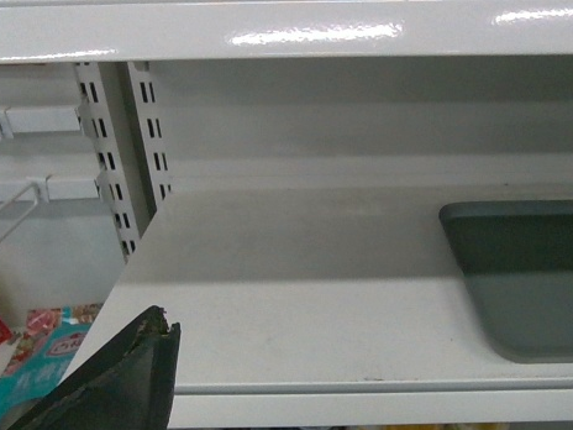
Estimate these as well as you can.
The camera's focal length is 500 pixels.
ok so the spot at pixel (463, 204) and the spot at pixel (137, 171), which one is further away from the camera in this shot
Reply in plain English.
Out of the spot at pixel (463, 204) and the spot at pixel (137, 171), the one further from the camera is the spot at pixel (137, 171).

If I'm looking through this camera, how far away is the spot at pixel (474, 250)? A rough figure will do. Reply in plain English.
Measured from the camera, the spot at pixel (474, 250) is 53cm away.

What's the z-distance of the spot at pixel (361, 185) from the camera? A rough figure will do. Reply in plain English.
As far as I can tell, the spot at pixel (361, 185) is 68cm from the camera.

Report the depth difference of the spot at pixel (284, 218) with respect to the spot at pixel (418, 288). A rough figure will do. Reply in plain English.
Seen from the camera, the spot at pixel (284, 218) lies further off than the spot at pixel (418, 288) by about 13cm.

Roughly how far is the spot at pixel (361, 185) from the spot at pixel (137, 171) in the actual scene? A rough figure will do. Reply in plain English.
The Euclidean distance from the spot at pixel (361, 185) to the spot at pixel (137, 171) measures 31cm.

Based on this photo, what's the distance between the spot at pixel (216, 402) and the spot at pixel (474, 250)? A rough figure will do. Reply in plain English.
Taking depth into account, the spot at pixel (216, 402) and the spot at pixel (474, 250) are 31cm apart.

